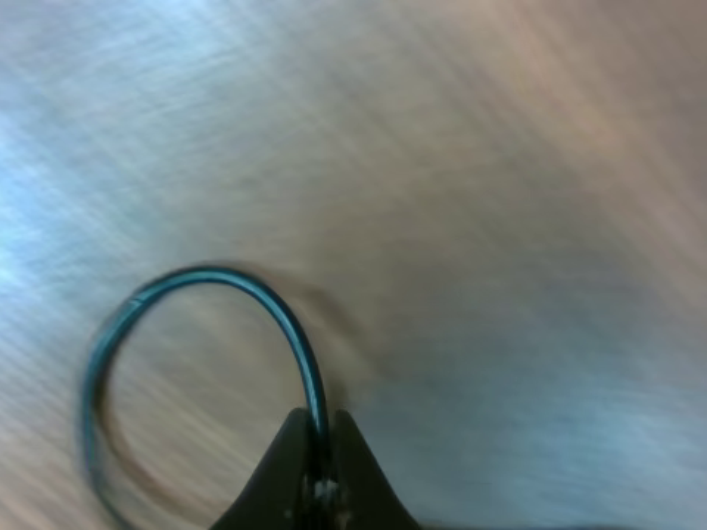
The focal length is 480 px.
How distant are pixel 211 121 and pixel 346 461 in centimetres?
6.4

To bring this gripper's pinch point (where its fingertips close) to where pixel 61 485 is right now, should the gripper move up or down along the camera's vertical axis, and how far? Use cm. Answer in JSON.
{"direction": "down", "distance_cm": 1.7}

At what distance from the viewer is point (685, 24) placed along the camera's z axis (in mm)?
89

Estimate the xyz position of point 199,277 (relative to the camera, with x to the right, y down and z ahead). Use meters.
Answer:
(-0.031, 0.003, 0.095)

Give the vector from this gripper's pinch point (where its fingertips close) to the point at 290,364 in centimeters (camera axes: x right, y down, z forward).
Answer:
(-0.7, -1.3, 0.6)

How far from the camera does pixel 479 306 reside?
0.327 ft

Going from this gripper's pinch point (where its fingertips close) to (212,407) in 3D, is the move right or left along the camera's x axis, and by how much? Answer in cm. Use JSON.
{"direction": "left", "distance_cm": 2.4}

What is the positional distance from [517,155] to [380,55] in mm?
32

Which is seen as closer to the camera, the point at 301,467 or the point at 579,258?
the point at 301,467

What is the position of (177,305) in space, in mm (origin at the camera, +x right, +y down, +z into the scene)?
(-36, 8, 97)

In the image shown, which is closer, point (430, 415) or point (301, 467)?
point (301, 467)

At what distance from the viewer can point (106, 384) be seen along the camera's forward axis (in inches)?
3.95

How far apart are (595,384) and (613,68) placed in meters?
0.064

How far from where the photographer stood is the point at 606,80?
0.297ft

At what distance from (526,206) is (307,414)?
2.31 inches

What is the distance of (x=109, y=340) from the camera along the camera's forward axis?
0.098 metres

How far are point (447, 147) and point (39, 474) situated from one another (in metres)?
0.115

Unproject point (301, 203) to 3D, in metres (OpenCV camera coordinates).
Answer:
(-0.010, -0.012, 0.093)

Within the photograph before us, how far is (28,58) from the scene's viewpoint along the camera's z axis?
0.277ft

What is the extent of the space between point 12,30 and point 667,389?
0.490ft

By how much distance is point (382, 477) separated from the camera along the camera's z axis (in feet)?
0.220

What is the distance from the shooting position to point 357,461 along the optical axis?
0.071 meters

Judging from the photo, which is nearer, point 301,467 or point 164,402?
point 301,467

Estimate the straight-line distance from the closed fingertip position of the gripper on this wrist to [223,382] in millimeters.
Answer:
24

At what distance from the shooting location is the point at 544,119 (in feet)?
0.300
